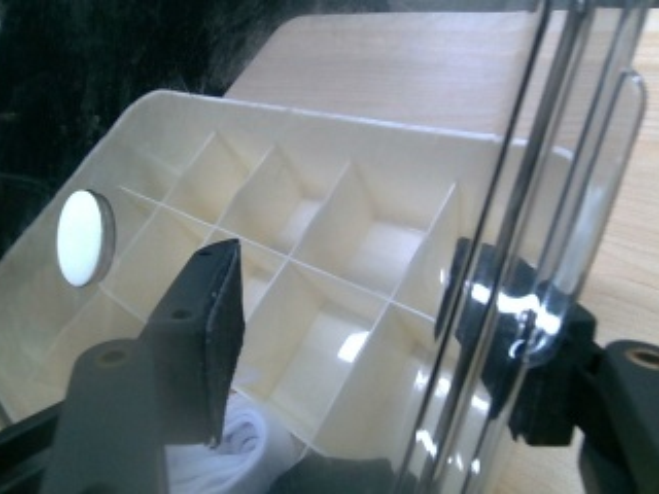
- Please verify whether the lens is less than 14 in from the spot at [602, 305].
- Yes.
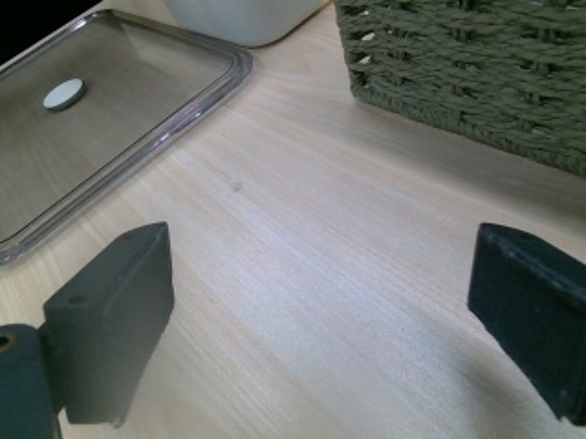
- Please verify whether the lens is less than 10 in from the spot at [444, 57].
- Yes.
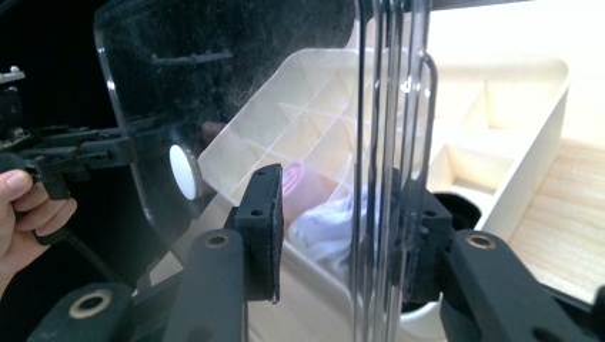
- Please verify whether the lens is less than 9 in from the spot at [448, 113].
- No.
